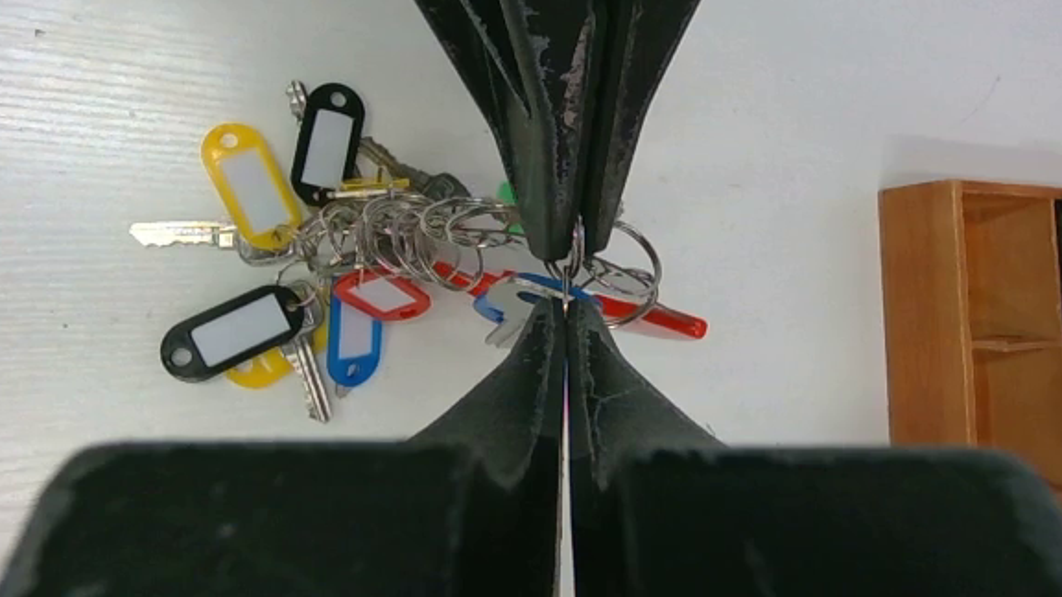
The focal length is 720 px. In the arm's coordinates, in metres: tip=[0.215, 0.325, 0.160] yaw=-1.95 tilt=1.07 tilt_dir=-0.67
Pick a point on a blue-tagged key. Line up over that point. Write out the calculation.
Blue-tagged key: at (358, 334)
Spot straight below the gripper: (399, 311)
Gap right in the picture ≈ -0.013 m
Gap up in the picture ≈ -0.008 m
Picture right, in the arm's axes = (cos(yaw), sin(yaw)) = (cos(-1.95), sin(-1.95)) = (-0.370, -0.929)
Picture up, in the arm's axes = (-sin(yaw), cos(yaw)) = (0.929, -0.370)
Move = gap right · picture right + gap up · picture up = -0.013 · (-0.370, -0.929) + (-0.008) · (0.929, -0.370) = (-0.003, 0.015) m
New position = tip + move = (0.215, 0.325) + (-0.003, 0.015) = (0.212, 0.340) m
Distance to move = √((-0.003)² + 0.015²) = 0.015 m
Lined up before moving (within 0.02 m)? 0.015 < 0.02, so yes
